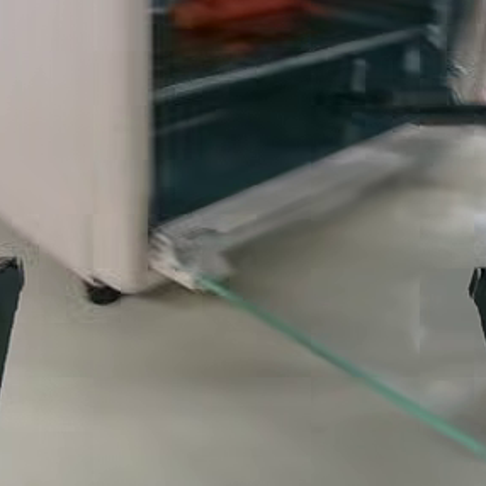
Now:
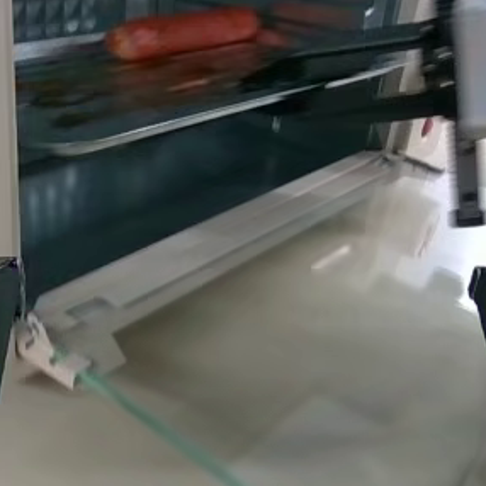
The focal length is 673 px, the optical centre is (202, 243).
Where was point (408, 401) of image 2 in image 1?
out of view
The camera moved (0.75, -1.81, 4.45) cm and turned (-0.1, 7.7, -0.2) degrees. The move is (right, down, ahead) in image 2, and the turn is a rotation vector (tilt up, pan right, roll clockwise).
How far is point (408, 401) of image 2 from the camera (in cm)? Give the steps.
Same point in image 1: out of view, so can't triangulate
Depth by eye: about 24.4 cm
